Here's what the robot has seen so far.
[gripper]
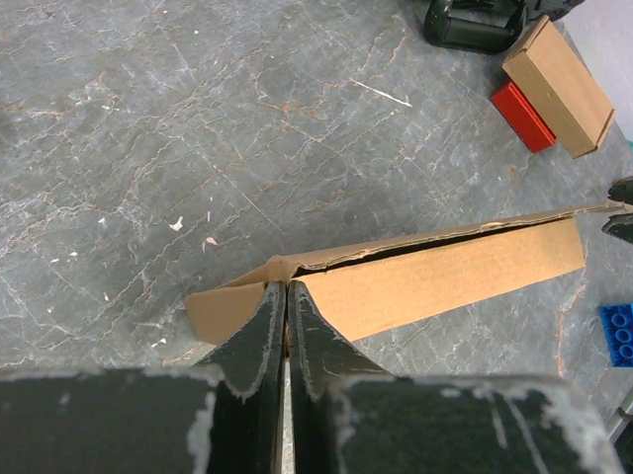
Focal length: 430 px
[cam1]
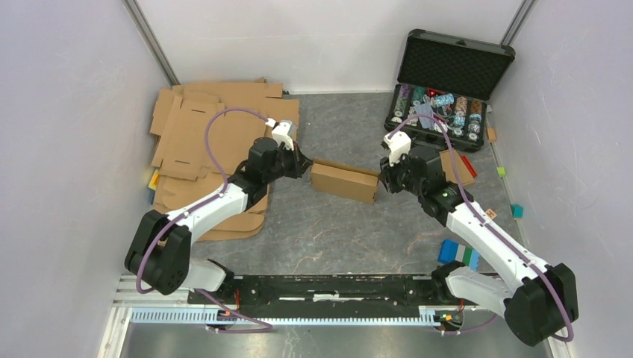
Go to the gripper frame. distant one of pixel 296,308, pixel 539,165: Pixel 539,165
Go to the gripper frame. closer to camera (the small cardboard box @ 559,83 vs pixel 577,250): Pixel 577,250
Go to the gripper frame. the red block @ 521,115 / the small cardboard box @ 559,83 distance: 4.4 centimeters
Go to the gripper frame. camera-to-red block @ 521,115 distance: 46.5 centimeters
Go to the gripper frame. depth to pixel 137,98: 28.8 centimeters
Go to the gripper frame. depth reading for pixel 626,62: 59.2 centimeters
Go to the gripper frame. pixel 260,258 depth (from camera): 30.3 centimeters
